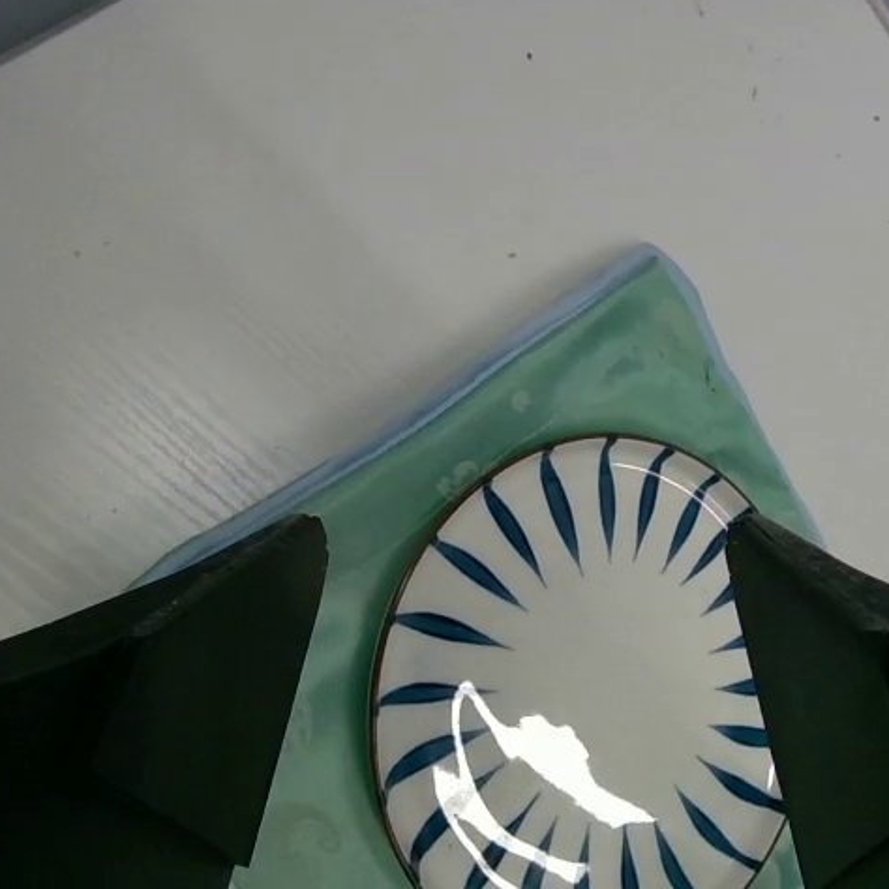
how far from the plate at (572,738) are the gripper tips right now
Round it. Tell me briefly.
From the end effector fingertips to the plate at (572,738) it is 16 centimetres.
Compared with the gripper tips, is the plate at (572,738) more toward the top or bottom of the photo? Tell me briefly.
The plate at (572,738) is closer to the bottom edge than the gripper tips.
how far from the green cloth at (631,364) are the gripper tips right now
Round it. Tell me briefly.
From the end effector fingertips to the green cloth at (631,364) it is 17 centimetres.
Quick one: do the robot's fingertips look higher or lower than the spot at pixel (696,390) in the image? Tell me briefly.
The robot's fingertips are lower in the image.
